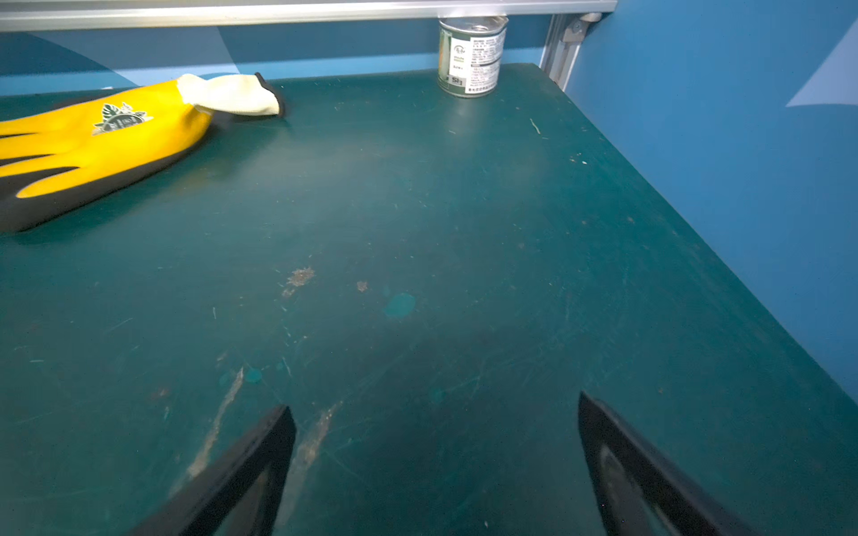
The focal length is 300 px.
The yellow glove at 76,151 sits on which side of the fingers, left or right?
left

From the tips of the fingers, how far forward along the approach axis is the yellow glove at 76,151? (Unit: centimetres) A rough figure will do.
17 centimetres

